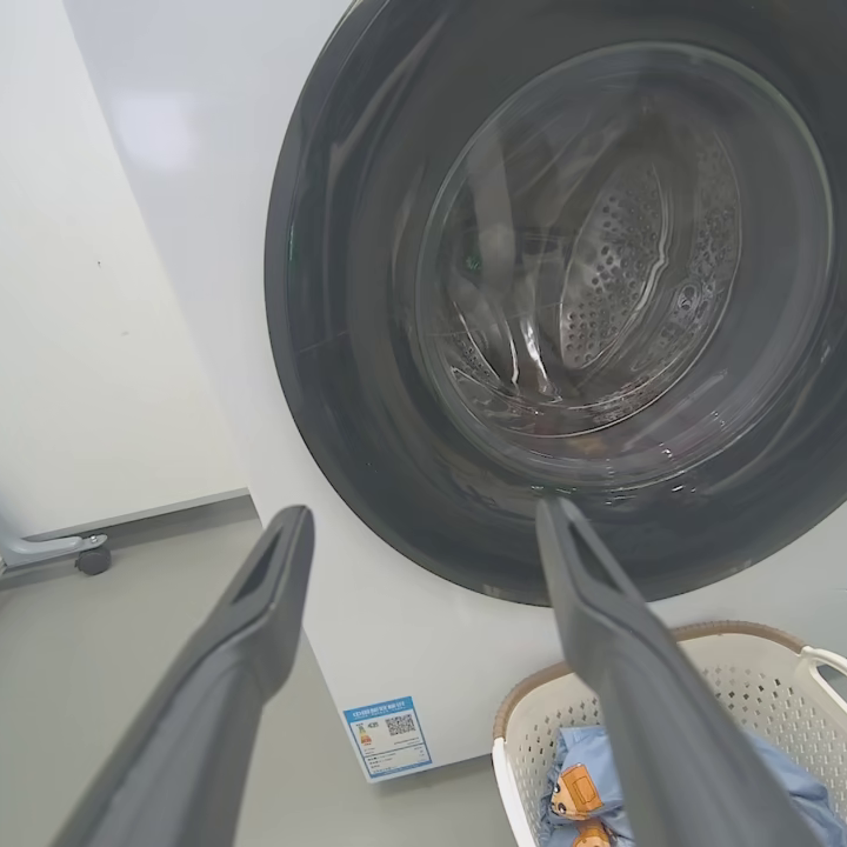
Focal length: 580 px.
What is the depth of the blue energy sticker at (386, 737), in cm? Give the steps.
Actual span ≈ 6.5 cm
Endpoints: (358, 747), (420, 727)
Span in pixels = √((420 − 358)² + (747 − 727)²) = 65 px
Distance = focal length × actual span / span in pixels = 580 × 6.5 / 65 = 58.0 cm
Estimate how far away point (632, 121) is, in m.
0.377
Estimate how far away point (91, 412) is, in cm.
102.6
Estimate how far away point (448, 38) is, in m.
0.313
